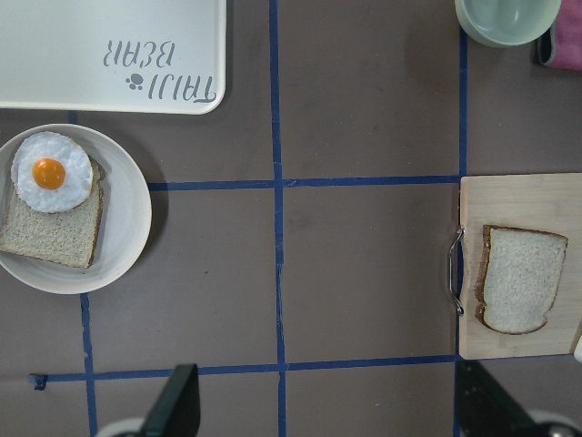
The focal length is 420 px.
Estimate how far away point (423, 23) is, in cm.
51.8
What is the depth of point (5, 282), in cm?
52.0
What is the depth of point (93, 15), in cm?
49.3
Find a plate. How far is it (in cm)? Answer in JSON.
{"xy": [125, 218], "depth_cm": 51.6}
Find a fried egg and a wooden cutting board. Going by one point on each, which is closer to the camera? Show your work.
Fried egg: pixel (51, 172), depth: about 48.0 cm
Wooden cutting board: pixel (542, 202), depth: about 54.0 cm
Compare the depths: 48.0 < 54.0
Answer: fried egg
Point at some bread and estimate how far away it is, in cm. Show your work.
Location: (522, 261)
Edges: (512, 333), (526, 229)
Size in pixels = sqrt((526 - 512)^2 + (333 - 229)^2) = 105 px
True size: about 13.3 cm
Depth = focal length * true size / size in pixels = 420 * 13.3 / 105 = 53.2 cm
